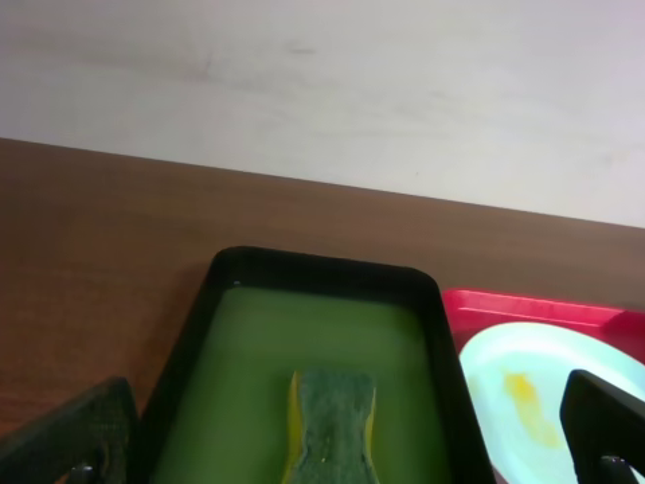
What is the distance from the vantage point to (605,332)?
0.399 m

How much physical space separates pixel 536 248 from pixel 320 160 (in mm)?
310

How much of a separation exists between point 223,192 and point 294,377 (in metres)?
0.329

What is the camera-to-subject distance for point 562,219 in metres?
0.629

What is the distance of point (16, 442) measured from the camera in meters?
0.068

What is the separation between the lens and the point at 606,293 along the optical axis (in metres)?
0.468

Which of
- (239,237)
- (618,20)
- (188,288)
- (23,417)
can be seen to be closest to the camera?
(23,417)

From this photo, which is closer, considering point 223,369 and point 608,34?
point 223,369

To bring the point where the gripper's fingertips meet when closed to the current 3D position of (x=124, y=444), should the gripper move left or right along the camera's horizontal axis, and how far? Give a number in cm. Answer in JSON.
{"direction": "left", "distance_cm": 4.7}

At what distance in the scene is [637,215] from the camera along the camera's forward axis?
0.640 meters

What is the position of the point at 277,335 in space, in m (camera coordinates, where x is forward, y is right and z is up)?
(0.339, -0.034, -0.072)

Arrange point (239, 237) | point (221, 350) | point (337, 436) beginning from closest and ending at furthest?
point (337, 436) < point (221, 350) < point (239, 237)

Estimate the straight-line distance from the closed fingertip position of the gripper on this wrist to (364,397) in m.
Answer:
0.185

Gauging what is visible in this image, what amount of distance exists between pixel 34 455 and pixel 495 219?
0.603m

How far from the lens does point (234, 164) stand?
61.8 centimetres

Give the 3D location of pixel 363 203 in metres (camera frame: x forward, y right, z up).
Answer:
(0.585, 0.056, 0.051)

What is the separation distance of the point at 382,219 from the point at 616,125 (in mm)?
357

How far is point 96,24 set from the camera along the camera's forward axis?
0.538 m

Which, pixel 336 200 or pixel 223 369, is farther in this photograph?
pixel 336 200

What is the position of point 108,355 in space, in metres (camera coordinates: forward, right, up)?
(0.312, -0.148, -0.079)

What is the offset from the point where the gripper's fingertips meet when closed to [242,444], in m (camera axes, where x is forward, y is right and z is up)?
(0.162, -0.052, -0.084)

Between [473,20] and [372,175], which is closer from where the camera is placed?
[473,20]

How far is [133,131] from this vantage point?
59.8 cm

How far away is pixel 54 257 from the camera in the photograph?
39.8 cm

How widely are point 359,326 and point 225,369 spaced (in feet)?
0.372

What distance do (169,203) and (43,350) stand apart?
236 mm

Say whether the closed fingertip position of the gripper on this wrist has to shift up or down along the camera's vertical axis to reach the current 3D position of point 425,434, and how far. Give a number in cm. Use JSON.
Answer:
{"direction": "down", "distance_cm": 9.1}
